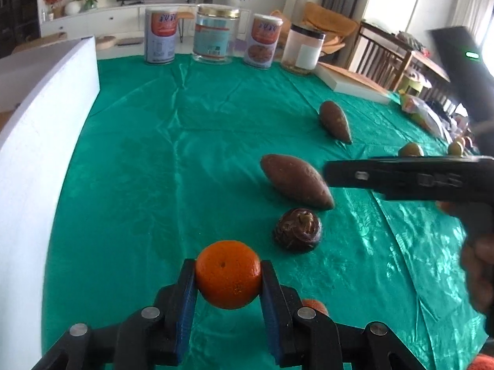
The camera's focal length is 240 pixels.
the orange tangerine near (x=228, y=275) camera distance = 105 mm
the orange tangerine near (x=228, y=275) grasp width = 30 mm
